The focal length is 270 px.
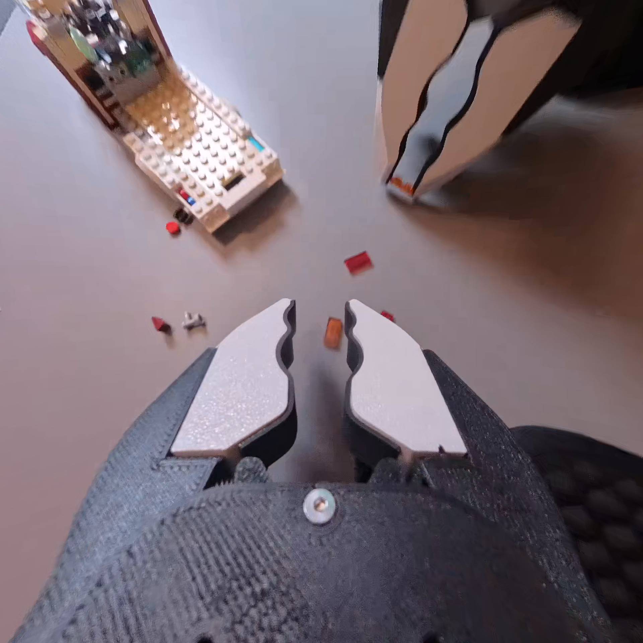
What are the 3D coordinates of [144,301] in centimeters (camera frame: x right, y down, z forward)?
(-11.1, -1.3, 17.0)

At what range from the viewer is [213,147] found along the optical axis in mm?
171

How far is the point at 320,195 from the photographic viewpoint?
0.612 feet

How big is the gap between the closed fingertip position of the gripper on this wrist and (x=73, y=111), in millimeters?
240

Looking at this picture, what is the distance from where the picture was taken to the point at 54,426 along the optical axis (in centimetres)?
15.4

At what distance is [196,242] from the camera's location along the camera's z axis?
17.8 centimetres

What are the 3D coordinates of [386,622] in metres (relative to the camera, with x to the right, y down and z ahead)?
(0.009, 0.042, 0.038)

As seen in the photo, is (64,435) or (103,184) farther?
(103,184)

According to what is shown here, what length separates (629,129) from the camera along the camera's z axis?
198 millimetres

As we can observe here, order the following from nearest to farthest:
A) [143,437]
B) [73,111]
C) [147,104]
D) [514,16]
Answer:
1. [143,437]
2. [514,16]
3. [147,104]
4. [73,111]

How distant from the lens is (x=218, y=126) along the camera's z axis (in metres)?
0.173

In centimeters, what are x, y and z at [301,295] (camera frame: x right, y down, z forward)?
(-1.3, -1.6, 17.1)

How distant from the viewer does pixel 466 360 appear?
16.2 centimetres

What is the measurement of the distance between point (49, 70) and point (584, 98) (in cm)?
40.7

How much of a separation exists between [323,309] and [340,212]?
70 millimetres

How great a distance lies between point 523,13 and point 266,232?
0.498 feet

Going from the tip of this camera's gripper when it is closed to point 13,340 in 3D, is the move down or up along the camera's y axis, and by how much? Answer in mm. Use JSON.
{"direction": "down", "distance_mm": 21}

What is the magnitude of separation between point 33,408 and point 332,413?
173 millimetres

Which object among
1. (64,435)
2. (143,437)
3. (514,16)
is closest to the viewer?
(143,437)

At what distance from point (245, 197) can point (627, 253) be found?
0.819ft

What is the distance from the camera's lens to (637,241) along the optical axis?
0.178 m

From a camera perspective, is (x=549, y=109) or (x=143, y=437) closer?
(x=143, y=437)

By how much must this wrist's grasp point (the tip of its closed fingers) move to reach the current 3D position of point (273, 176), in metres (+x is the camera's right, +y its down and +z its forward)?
(-0.031, -0.085, 0.031)

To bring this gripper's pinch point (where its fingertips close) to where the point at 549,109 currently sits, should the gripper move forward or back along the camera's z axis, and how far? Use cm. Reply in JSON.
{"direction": "forward", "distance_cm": 5.7}

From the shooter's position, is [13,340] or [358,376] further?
[13,340]

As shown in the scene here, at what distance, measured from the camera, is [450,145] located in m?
0.147

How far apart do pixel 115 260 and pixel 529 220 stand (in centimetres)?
27.6
